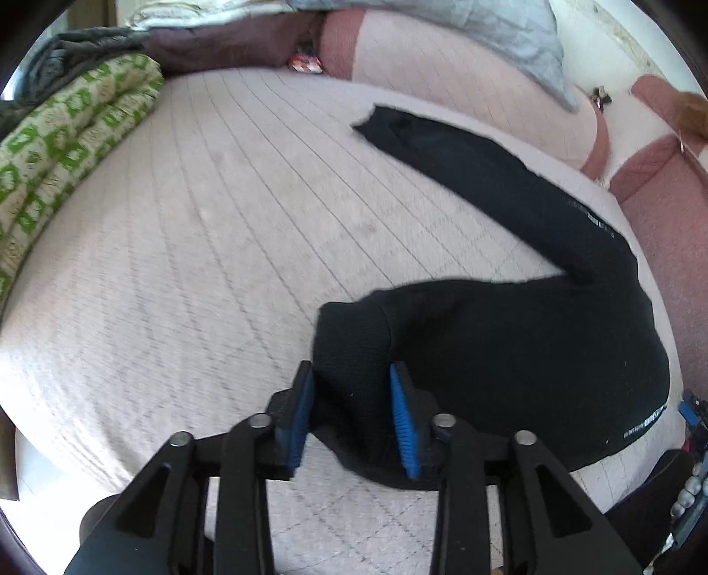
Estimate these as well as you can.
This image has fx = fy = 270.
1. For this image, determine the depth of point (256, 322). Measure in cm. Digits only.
13.5
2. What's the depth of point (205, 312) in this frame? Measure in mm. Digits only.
130
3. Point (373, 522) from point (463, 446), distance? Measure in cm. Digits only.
6.8
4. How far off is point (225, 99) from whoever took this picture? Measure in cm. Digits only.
32.4
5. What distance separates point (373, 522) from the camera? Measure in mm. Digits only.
89
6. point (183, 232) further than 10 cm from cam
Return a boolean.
true
